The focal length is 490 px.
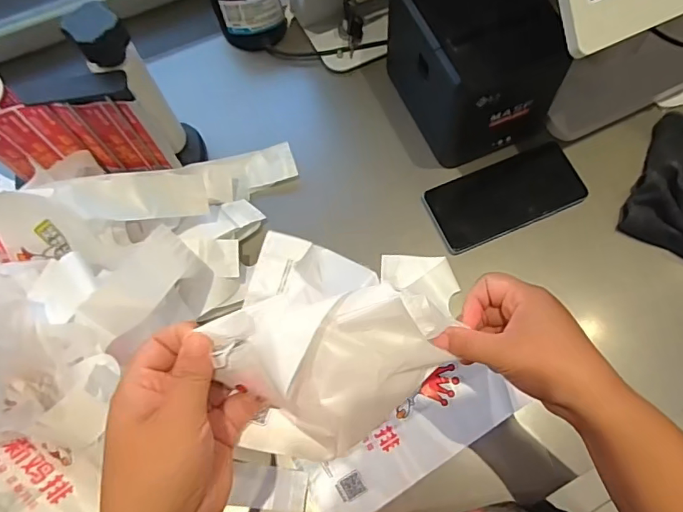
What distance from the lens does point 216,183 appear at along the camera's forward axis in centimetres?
48.8

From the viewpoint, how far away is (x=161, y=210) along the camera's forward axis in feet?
1.419

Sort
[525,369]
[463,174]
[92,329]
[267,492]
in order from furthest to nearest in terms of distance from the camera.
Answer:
[463,174] > [267,492] > [92,329] > [525,369]

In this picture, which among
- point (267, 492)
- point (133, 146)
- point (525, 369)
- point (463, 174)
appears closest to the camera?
point (525, 369)

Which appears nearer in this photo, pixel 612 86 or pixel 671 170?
pixel 671 170

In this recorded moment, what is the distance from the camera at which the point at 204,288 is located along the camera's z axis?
1.504 feet

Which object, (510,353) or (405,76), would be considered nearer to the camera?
(510,353)

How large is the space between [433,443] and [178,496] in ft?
0.808

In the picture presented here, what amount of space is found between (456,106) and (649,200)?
8.70 inches

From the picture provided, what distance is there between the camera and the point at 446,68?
427mm

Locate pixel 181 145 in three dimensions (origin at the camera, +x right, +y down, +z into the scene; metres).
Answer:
(-0.157, -0.109, 0.520)

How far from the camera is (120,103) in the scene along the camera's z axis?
42.0 centimetres

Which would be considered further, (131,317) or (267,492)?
(267,492)

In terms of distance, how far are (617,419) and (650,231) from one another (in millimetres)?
276

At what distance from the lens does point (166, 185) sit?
434 mm

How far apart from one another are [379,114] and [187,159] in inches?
8.37

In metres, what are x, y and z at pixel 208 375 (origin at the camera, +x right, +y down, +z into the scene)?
(-0.071, 0.066, 0.271)

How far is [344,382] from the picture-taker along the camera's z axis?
282mm

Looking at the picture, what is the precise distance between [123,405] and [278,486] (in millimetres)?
201

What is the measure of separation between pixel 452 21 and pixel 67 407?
0.422 metres

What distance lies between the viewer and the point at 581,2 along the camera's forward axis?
0.332 metres

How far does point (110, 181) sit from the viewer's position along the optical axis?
419 mm

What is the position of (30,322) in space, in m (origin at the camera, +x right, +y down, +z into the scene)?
(-0.217, 0.048, 0.369)
